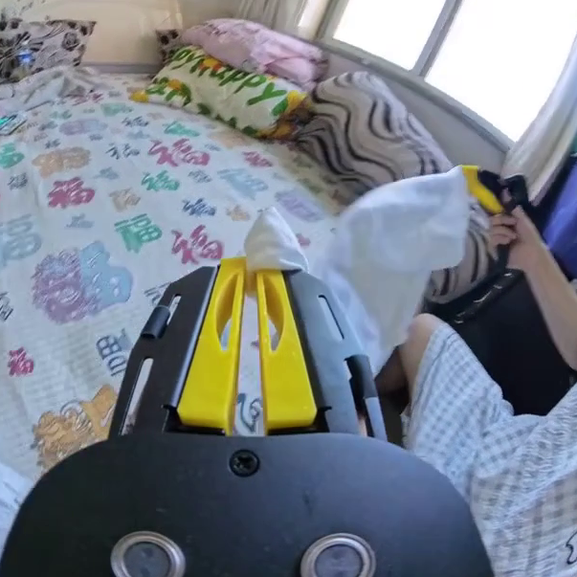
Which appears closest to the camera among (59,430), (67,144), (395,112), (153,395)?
(153,395)

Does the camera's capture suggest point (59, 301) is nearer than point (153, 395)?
No

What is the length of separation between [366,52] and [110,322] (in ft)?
6.323

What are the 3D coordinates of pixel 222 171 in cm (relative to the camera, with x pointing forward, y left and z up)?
(81.6, 21.6, 38.7)

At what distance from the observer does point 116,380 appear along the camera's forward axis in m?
0.354

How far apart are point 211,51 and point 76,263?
1.424 metres

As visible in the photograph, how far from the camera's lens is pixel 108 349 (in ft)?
1.216

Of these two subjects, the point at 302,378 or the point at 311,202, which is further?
the point at 311,202

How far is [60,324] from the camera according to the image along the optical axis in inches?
13.71

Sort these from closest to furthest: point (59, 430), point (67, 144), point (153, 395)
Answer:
point (153, 395) → point (59, 430) → point (67, 144)

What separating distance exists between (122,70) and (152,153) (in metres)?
1.328

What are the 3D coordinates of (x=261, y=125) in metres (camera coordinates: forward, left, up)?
(1.077, 0.108, 0.741)

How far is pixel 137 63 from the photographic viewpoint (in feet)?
4.099

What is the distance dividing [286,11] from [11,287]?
1.992m

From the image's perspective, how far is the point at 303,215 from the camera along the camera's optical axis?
2.764ft

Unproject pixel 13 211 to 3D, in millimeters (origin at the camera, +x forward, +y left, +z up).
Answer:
(396, 644, 158)

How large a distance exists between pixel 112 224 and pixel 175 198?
19.1 centimetres

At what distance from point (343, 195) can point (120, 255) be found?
93.8 cm

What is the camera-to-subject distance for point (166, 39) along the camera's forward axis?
116.3cm

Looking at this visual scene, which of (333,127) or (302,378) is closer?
(302,378)

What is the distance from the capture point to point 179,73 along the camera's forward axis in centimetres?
108.8

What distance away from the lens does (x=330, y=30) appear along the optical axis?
1.275m

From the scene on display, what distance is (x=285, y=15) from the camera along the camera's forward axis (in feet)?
3.707
